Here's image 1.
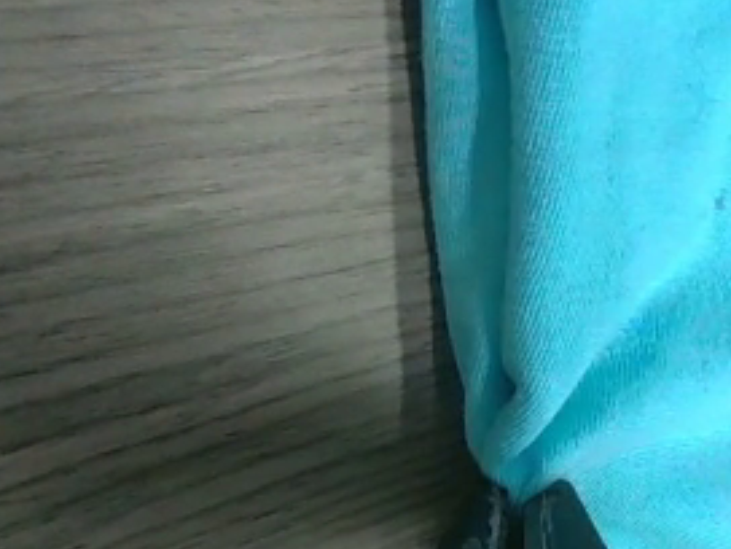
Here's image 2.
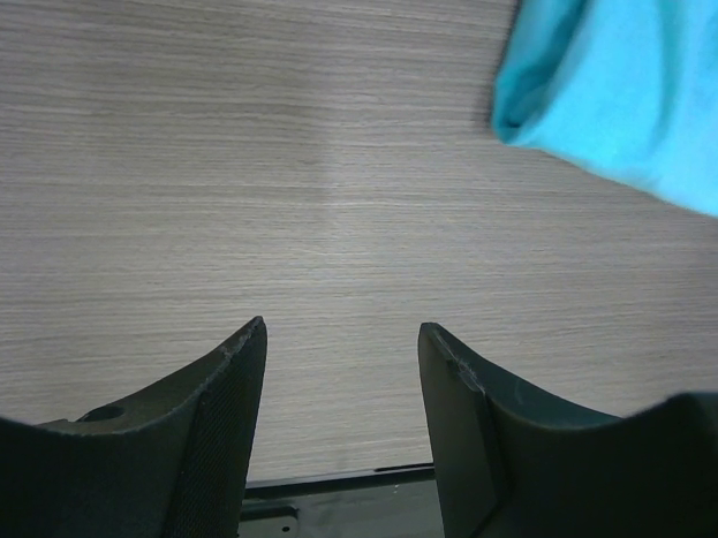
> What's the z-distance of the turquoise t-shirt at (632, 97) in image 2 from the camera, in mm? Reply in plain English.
The depth is 257 mm.
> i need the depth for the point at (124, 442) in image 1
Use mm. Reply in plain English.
I'd say 119 mm.
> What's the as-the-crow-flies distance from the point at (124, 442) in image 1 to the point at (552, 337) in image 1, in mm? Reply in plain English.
Approximately 53 mm.
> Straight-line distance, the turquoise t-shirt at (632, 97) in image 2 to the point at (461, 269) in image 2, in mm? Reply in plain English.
Just about 141 mm.
